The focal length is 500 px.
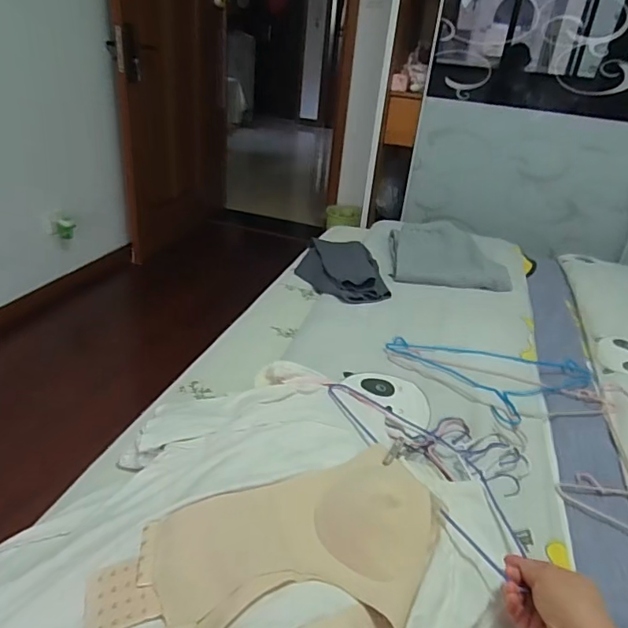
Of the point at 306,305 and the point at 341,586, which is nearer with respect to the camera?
the point at 341,586

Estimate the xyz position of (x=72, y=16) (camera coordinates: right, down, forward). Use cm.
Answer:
(-95.5, -117.5, 199.1)

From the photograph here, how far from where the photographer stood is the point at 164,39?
225.1 centimetres

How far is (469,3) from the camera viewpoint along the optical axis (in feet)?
5.644

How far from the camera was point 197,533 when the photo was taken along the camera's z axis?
555 millimetres

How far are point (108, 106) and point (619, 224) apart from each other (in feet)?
7.207

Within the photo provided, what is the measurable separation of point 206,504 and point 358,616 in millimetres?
212

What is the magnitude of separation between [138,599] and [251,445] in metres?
0.225

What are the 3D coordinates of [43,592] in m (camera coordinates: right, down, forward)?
(-0.274, 0.282, 0.511)

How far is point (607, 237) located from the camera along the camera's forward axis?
1.904 metres

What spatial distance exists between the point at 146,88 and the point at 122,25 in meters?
0.281

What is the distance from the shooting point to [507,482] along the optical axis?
26.73 inches

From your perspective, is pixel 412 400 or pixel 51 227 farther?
pixel 51 227

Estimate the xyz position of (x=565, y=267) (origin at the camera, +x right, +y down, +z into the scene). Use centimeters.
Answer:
(68.8, -12.8, 138.1)

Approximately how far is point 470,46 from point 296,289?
122.0 centimetres

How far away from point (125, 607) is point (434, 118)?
1908 mm

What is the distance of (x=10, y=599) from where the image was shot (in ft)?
1.656

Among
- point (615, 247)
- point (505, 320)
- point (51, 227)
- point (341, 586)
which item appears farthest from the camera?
point (51, 227)

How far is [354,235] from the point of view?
1450 mm

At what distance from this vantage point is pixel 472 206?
207.0cm

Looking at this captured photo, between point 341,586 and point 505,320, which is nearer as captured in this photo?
point 341,586

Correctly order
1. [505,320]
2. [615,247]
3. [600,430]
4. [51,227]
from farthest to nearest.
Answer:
[51,227] → [615,247] → [505,320] → [600,430]

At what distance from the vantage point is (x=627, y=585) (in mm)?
569
